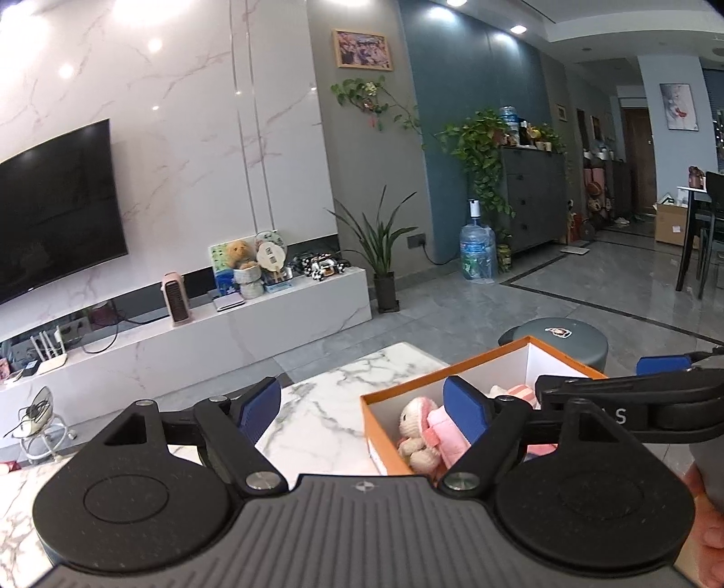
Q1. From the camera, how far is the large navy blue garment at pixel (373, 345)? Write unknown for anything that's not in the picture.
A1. unknown

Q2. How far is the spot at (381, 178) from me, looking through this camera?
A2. 2.08 m

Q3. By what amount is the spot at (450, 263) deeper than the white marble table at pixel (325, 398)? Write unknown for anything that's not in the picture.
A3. 1.94 m

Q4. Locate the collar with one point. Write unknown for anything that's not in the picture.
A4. unknown

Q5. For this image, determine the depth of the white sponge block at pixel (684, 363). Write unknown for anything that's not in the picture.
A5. unknown

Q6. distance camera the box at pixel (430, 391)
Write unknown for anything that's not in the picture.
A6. 0.44 m

